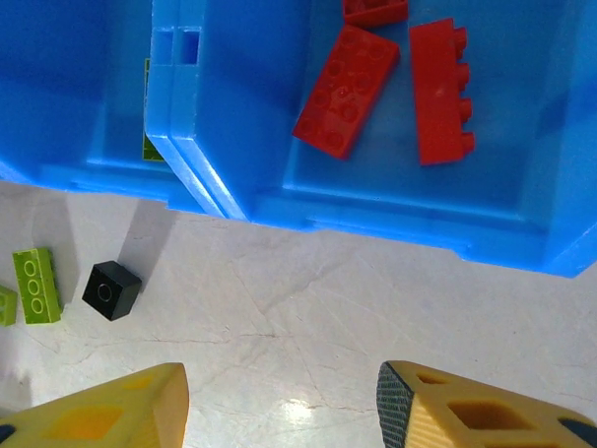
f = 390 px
The red hollow-bottomed plastic brick located at <364, 58> is out of line with the gripper, and to fix that it must be moved in the image to the left.
Side of the lime green brick located at <33, 263> the gripper is on (as seen in the image): right
the depth move for the red hollow-bottomed plastic brick located at <364, 58> to reach the lime green brick located at <33, 263>, relative to the camera, is farther
In this shot, the vertical image direction of the lime green brick located at <33, 263> with respect to the red hollow-bottomed plastic brick located at <364, 58> is down.
